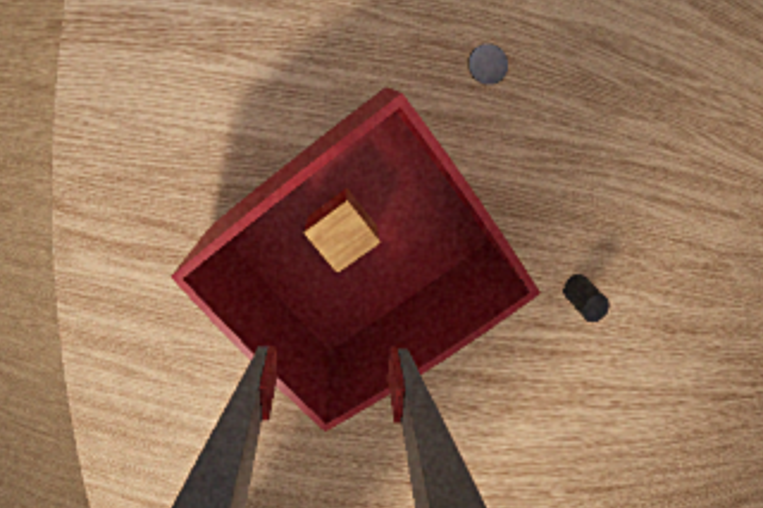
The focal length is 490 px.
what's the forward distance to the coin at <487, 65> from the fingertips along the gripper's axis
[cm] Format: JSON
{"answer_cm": 12.9}
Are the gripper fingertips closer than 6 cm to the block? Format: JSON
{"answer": false}
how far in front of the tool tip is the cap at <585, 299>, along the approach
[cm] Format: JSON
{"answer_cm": 10.2}
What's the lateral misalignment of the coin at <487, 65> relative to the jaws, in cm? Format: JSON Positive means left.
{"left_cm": -8.2}
